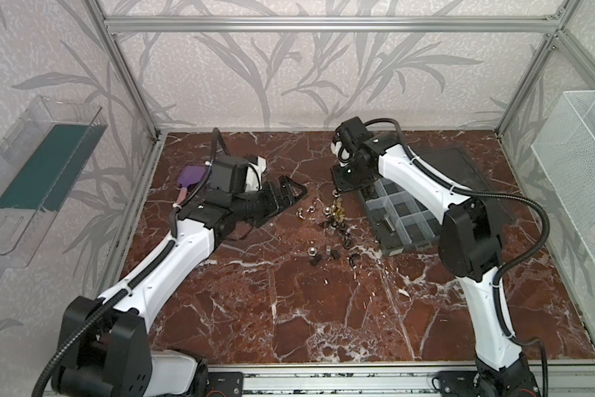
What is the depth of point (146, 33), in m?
1.004
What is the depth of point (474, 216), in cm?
63.2
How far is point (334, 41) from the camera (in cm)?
103.6
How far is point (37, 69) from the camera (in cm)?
76.7
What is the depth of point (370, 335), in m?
0.830
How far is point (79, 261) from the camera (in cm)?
89.8
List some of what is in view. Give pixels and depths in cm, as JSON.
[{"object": "brass wing nut", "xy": [339, 213], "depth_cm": 102.4}]
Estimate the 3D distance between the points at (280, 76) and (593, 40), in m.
0.816
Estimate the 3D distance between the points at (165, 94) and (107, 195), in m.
0.359
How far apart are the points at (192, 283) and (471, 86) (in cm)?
100.2
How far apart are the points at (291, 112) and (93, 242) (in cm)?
68.3
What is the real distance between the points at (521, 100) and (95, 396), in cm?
125.4
